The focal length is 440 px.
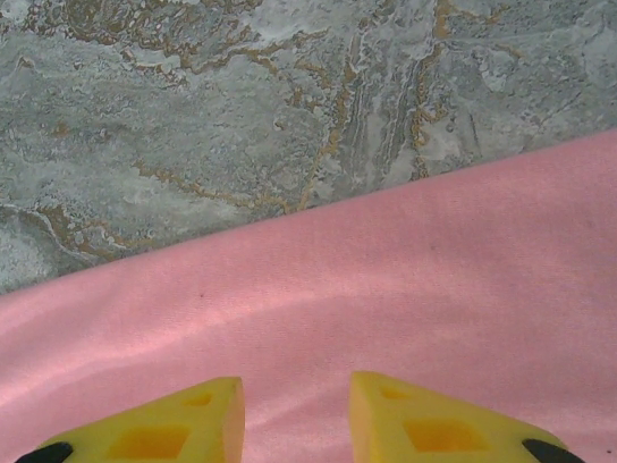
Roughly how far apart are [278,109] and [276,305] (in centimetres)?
7.1

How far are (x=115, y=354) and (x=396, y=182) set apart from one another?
0.428 feet

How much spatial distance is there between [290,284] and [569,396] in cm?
9.1

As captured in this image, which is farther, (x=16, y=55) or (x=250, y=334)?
(x=16, y=55)

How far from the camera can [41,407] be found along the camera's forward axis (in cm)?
18.8

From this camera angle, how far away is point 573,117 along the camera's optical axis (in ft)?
0.433

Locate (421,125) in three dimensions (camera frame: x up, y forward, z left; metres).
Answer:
(0.035, 0.145, -0.037)

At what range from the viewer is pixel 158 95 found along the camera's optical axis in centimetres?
17.5

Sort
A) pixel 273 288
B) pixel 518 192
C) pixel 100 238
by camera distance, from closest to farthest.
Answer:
pixel 518 192
pixel 273 288
pixel 100 238

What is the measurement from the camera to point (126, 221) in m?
0.179

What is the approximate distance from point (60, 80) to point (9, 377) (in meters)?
0.135

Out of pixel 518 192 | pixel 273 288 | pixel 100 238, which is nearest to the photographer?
pixel 518 192

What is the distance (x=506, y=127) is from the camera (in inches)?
5.41

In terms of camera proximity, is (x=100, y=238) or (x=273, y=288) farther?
(x=100, y=238)

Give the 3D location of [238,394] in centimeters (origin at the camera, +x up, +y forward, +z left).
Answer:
(-3.2, 8.7, 1.4)

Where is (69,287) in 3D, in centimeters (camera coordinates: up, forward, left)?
(-2.4, 18.5, 10.2)

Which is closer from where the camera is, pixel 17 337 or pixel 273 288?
pixel 273 288

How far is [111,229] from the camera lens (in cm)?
18.1

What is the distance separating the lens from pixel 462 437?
0.072 meters

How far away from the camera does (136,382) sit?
0.175 meters

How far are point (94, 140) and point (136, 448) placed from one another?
0.150m

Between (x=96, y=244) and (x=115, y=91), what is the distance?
6.5cm

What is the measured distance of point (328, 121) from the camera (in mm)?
154
